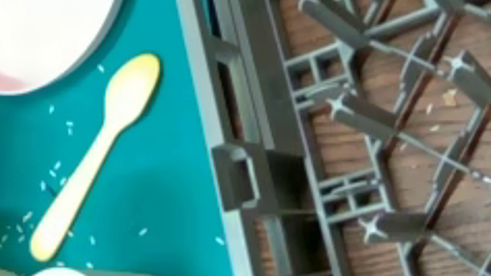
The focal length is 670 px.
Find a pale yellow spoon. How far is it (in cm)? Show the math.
Pixel: (131, 86)
Edges: (44, 261), (147, 55)
Apparent size = sqrt((147 - 44)^2 + (261 - 55)^2) = 230 px
Physical size: about 15.7 cm
Depth = focal length * physical size / apparent size = 670 * 15.7 / 230 = 45.7 cm
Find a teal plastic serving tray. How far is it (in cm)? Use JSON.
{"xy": [15, 138], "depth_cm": 49.9}
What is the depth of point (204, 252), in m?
0.403
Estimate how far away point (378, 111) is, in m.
0.321
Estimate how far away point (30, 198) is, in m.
0.479
